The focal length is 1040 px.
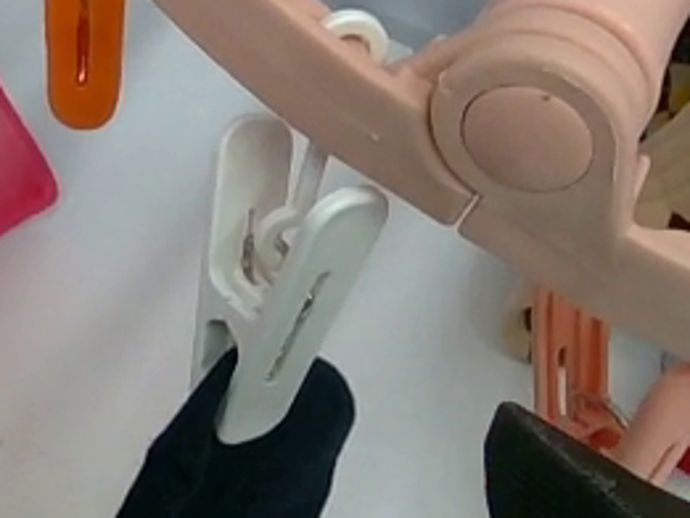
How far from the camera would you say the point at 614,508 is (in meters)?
0.105

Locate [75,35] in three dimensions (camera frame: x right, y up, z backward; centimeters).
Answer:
(-5.1, 4.3, -19.4)

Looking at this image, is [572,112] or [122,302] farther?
[122,302]

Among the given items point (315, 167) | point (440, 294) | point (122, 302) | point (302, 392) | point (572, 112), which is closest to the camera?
point (572, 112)

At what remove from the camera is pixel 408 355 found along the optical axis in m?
0.530

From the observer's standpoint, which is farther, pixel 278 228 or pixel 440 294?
pixel 440 294

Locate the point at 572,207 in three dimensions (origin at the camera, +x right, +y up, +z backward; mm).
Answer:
(27, 6, -129)

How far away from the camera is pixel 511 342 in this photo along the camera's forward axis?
1.791ft

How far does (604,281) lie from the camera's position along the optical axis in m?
0.135

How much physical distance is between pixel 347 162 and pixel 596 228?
3.3 cm

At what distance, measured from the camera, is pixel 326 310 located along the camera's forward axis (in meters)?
0.164

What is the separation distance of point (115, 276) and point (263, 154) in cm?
36.5

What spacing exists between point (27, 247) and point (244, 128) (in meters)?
0.375

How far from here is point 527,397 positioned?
531 mm

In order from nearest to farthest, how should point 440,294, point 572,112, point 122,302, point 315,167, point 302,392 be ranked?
point 572,112, point 315,167, point 302,392, point 122,302, point 440,294

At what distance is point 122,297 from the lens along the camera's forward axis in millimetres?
509

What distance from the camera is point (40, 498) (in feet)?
1.461

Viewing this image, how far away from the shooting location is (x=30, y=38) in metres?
0.585

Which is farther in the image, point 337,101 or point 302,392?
point 302,392

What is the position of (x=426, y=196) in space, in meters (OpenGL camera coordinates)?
(0.010, 0.008, -0.139)

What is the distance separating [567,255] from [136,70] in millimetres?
491

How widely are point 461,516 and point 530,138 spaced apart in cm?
39.0

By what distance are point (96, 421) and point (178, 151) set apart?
16.6 cm
